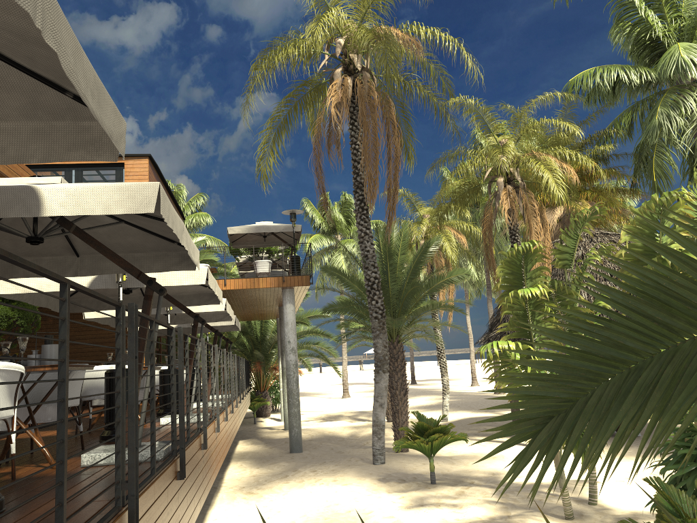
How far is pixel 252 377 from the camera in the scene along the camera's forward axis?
105 ft

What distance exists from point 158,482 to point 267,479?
10445 mm

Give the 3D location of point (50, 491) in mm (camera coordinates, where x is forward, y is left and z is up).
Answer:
(3531, 1746, -1411)

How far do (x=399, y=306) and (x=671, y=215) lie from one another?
10.1 meters

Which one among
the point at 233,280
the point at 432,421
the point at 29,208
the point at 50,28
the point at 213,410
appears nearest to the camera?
the point at 50,28

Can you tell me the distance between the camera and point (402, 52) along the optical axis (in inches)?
641

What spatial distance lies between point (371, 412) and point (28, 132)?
2852 cm

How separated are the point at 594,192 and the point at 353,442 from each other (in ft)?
42.1

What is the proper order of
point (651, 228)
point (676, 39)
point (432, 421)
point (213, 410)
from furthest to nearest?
point (676, 39), point (432, 421), point (213, 410), point (651, 228)

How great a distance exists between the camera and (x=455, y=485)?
452 inches

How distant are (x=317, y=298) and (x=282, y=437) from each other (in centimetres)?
2604

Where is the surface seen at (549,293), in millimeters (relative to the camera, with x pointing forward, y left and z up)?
(9539, -3179, -682)

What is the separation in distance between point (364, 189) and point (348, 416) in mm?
16283

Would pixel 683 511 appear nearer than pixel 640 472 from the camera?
Yes

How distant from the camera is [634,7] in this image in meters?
22.6

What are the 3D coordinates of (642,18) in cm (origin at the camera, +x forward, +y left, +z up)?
(2258, -1099, 865)

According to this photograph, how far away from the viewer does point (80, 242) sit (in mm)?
5920

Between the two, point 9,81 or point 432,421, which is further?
point 432,421

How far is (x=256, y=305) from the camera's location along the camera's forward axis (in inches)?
887

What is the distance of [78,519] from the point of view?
9.00 ft

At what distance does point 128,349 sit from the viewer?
302 cm

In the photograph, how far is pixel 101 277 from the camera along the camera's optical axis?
708cm

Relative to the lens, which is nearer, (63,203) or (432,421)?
(63,203)
